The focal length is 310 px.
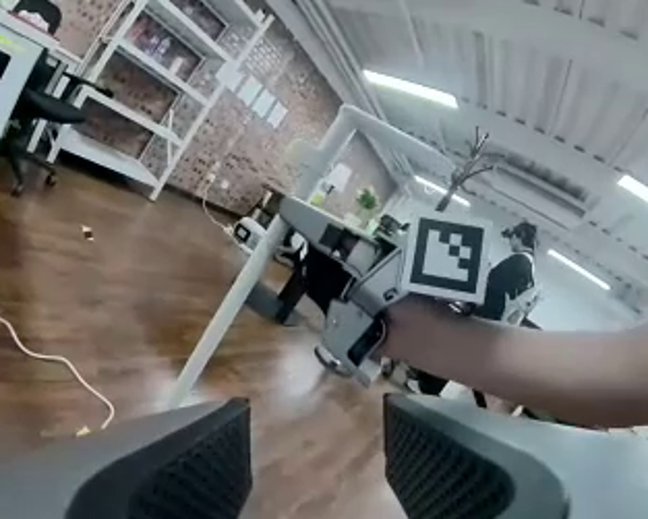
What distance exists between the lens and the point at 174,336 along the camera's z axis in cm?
120.9

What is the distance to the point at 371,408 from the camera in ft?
5.625

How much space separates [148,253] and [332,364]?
131.5 centimetres

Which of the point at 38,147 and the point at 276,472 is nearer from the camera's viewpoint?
the point at 276,472

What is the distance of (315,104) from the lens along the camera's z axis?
4.222m

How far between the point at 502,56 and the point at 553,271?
141.61 inches

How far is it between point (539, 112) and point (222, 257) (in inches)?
143.15

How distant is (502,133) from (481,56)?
41.43 inches

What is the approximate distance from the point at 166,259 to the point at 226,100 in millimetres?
2307

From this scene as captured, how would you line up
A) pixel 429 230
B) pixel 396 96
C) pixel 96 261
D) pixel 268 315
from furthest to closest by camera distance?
pixel 396 96
pixel 268 315
pixel 96 261
pixel 429 230

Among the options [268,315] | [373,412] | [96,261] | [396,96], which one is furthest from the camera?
[396,96]

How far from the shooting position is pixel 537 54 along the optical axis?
2197 millimetres

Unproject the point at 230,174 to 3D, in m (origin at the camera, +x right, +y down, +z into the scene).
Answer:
(-1.204, -1.100, 3.850)

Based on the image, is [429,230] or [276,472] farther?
[276,472]

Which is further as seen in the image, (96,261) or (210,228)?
(210,228)

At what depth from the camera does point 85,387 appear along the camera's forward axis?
0.714 metres

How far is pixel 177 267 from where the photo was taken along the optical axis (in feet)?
5.872

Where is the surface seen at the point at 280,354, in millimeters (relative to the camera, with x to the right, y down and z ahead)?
(-235, 521, 1655)

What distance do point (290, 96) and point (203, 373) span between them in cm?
375.8

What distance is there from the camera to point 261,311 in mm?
1991

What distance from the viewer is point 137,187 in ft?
8.835

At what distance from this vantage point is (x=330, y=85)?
4196mm

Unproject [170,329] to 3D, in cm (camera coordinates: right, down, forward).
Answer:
(-64.8, 30.4, 122.9)
